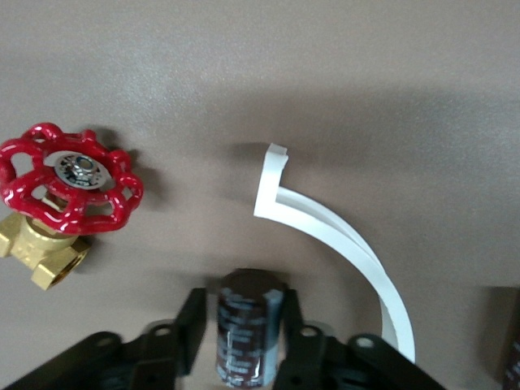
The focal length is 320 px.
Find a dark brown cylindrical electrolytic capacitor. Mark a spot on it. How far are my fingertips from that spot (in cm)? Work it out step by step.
Where the fingertips would meet: at (242, 317), depth: about 16.4 cm
Dark brown cylindrical electrolytic capacitor: at (248, 321), depth: about 13.2 cm
Ahead = object depth - fingertip depth = 13.2 - 16.4 = -3.2 cm
Right of the fingertips: about 0.4 cm
Down from the fingertips: about -1.1 cm
Distance = sqrt(ahead^2 + right^2 + down^2) = sqrt((-3.2)^2 + 0.4^2 + (-1.1)^2) = 3.4 cm
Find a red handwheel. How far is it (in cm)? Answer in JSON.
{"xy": [65, 184], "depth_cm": 11.2}
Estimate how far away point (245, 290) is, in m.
0.14
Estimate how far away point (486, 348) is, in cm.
15.8
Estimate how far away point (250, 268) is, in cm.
15.7
